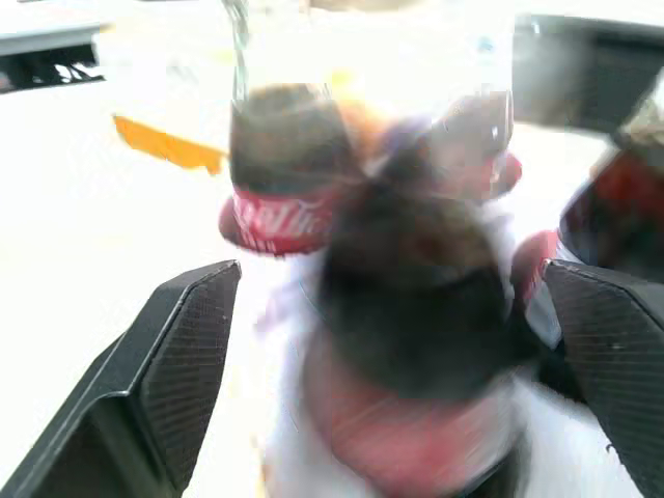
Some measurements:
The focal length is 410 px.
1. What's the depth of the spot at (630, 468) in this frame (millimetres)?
Estimated at 70 millimetres.
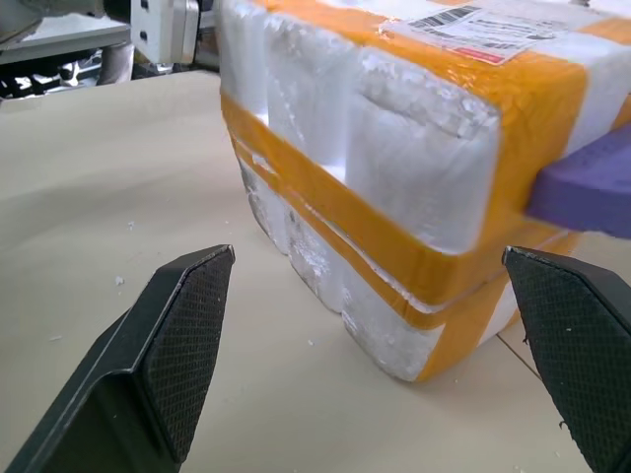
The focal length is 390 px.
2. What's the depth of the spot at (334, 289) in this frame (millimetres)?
Estimated at 286 millimetres.
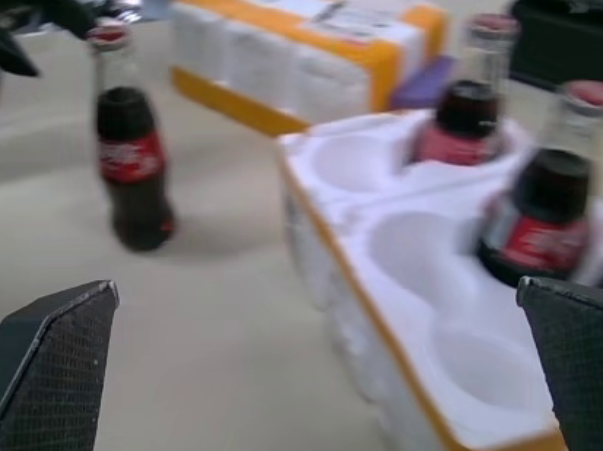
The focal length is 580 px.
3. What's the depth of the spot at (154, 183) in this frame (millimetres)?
Estimated at 433 millimetres.
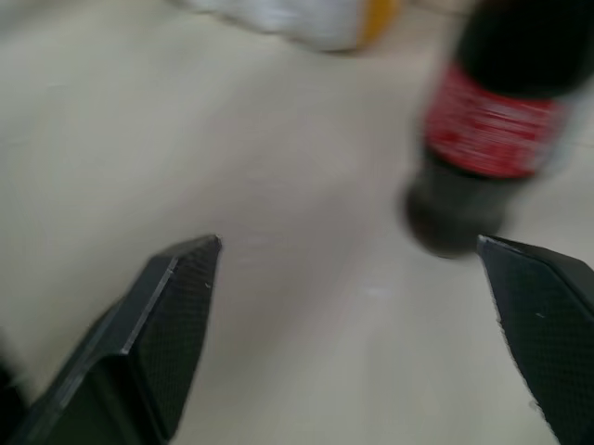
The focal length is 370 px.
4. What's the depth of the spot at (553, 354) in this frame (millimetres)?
Estimated at 70 millimetres.
